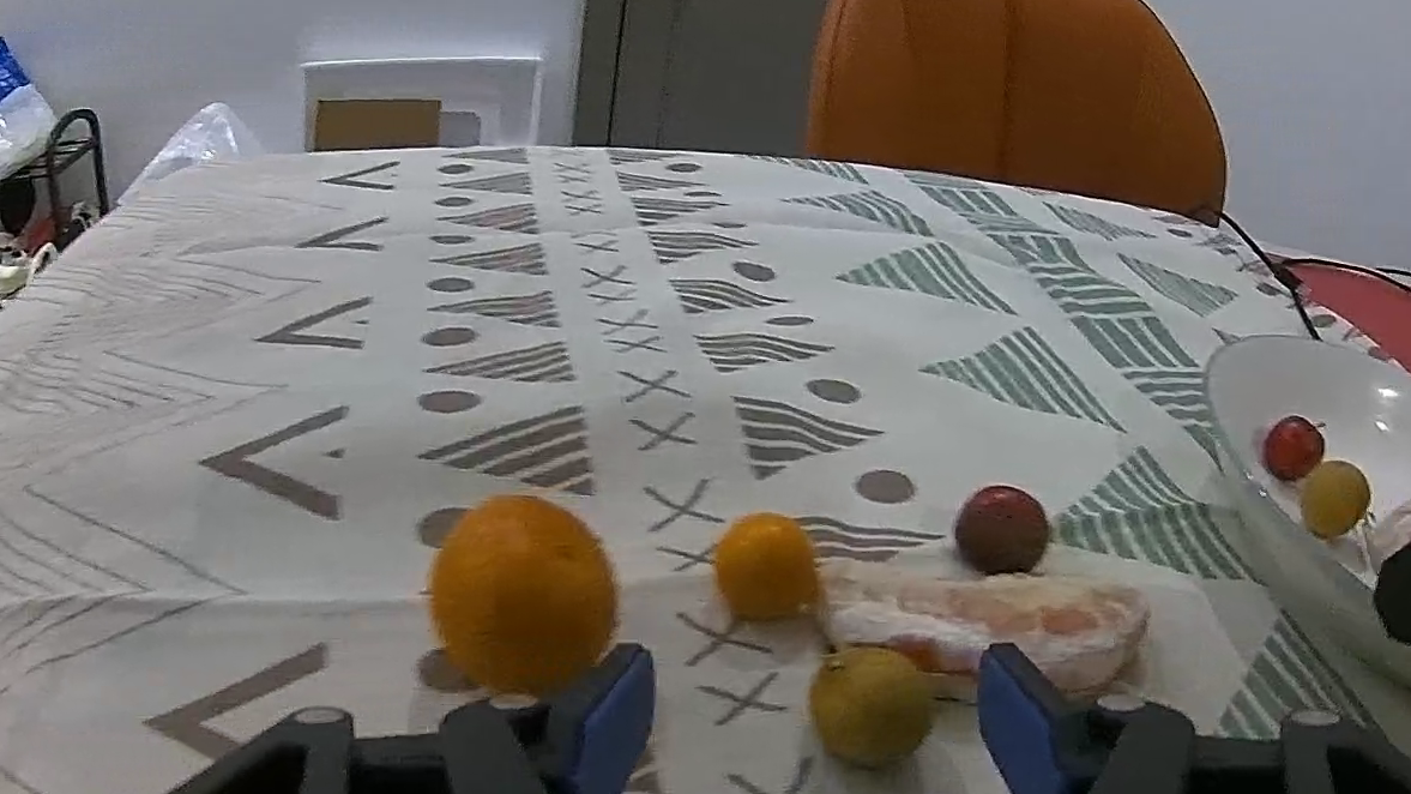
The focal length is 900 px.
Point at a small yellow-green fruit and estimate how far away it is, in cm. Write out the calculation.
Location: (868, 705)
Opposite edges: (810, 685), (931, 726)
Span in pixels = sqrt((931 - 810)^2 + (726 - 685)^2) = 128 px
Real span ≈ 2.6 cm
Distance = focal length * real span / span in pixels = 900 * 2.6 / 128 = 18.3 cm
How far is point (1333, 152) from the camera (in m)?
0.989
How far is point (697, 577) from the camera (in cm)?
22.0
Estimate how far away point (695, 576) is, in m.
0.220
